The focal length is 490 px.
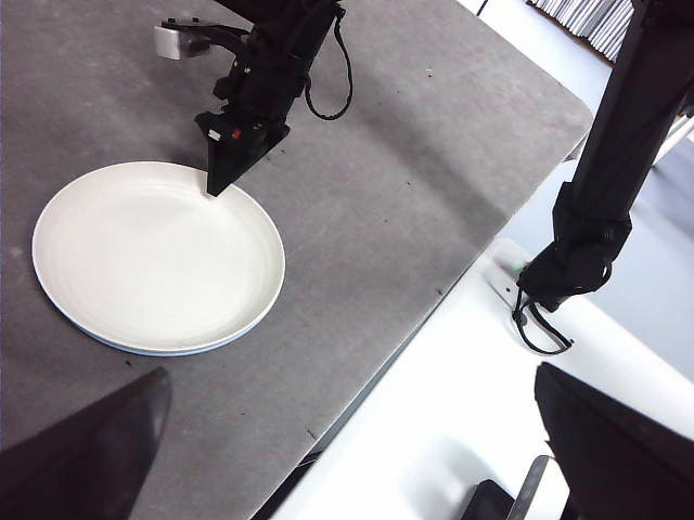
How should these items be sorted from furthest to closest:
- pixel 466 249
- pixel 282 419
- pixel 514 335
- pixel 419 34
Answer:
pixel 419 34
pixel 466 249
pixel 514 335
pixel 282 419

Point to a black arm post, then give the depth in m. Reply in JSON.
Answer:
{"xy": [608, 164], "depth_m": 0.475}

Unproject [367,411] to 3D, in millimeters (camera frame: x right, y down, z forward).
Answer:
(11, 138, 452)

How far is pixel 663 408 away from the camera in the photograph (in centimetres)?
57.8

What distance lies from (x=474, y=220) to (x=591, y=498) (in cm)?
57.6

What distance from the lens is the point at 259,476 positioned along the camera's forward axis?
1.272 feet

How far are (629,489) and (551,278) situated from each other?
50.7 centimetres

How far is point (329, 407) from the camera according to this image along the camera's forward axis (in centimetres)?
43.9

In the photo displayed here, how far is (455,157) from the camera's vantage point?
28.21 inches

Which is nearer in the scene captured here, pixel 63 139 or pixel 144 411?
pixel 144 411

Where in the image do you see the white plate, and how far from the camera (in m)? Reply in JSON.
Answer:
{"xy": [153, 254], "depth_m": 0.457}

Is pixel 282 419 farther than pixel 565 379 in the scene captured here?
Yes

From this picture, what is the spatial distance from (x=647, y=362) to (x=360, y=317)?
14.91 inches

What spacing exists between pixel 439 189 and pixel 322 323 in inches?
11.03

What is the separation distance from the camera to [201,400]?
404 mm

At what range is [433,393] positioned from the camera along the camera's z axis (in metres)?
0.485

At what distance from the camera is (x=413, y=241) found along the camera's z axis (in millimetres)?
592

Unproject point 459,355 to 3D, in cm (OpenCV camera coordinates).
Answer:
(11.0, 10.1, 52.1)

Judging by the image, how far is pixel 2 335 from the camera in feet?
1.235
